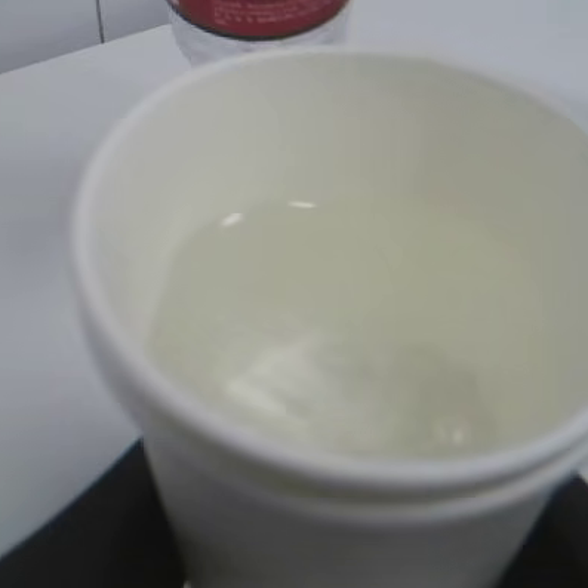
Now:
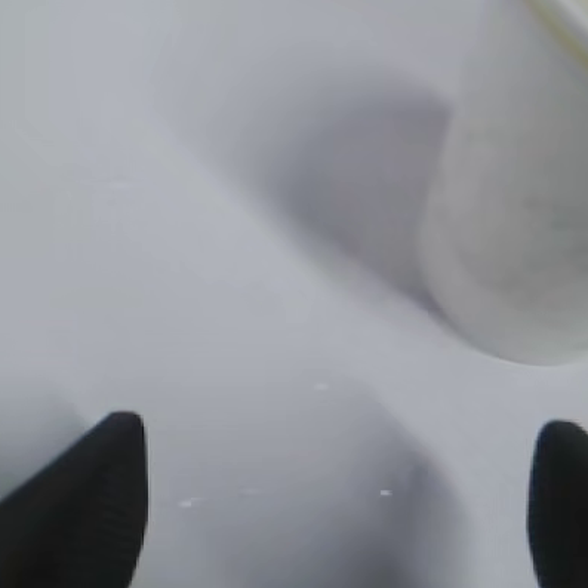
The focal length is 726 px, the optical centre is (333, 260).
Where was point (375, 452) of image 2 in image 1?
out of view
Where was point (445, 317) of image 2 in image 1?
out of view
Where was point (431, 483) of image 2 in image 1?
out of view
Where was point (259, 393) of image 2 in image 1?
out of view
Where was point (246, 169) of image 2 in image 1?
out of view
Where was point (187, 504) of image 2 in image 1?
out of view
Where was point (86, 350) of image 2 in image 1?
out of view
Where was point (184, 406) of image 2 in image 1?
out of view
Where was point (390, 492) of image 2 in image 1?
out of view
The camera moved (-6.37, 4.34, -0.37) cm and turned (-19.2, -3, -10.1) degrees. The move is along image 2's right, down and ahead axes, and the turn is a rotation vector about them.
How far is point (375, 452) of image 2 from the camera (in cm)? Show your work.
In image 1: out of view, so can't triangulate
Depth ≈ 14.3 cm
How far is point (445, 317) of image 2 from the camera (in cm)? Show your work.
In image 1: out of view, so can't triangulate
Depth ≈ 16.4 cm
